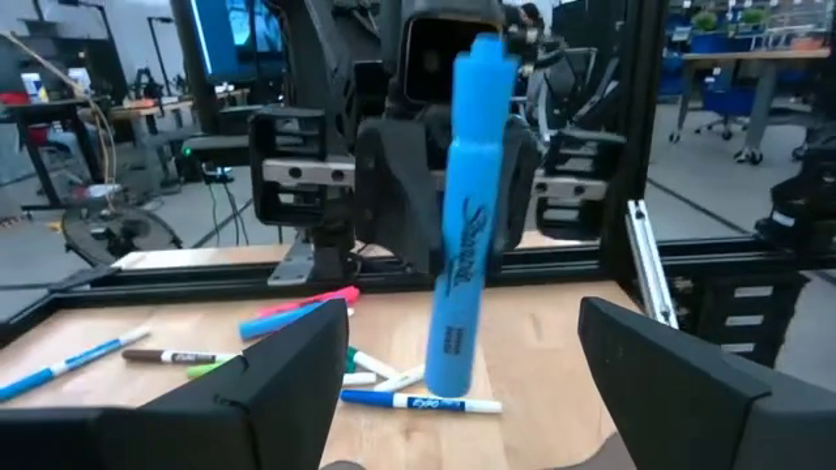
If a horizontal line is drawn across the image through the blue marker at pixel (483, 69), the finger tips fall below it.
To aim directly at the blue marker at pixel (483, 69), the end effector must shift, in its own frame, up.
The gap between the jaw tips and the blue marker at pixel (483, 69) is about 66 mm.
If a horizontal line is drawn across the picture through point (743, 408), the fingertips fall above it.
